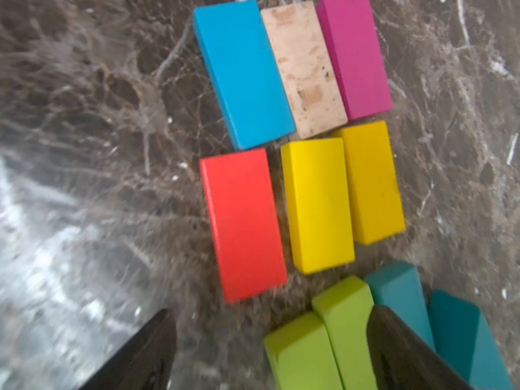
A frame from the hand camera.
measured fingertip distance to the teal brick at (395, 292)	80 mm
the green brick at (344, 324) L-R distance from jaws	right: 36 mm
fingertip-to-bare wood brick distance	105 mm
distance from fingertips to the blue brick at (242, 75)	97 mm
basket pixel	basket not visible
